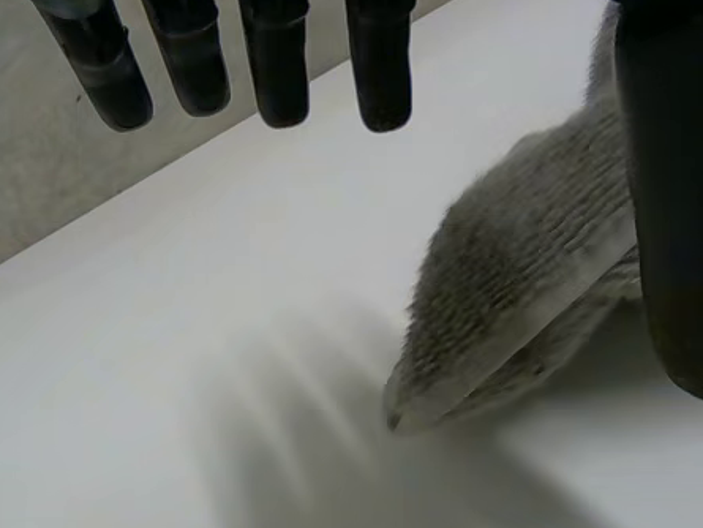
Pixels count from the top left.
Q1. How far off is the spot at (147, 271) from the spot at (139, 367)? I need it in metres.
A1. 0.120 m

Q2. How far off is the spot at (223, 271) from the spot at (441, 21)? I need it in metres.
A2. 0.429 m

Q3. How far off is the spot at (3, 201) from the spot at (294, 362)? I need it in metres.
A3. 0.427 m

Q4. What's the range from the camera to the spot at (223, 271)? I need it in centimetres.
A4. 48.6 cm

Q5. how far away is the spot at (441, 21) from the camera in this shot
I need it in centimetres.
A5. 72.8 cm

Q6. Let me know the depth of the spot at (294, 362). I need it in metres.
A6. 0.378 m

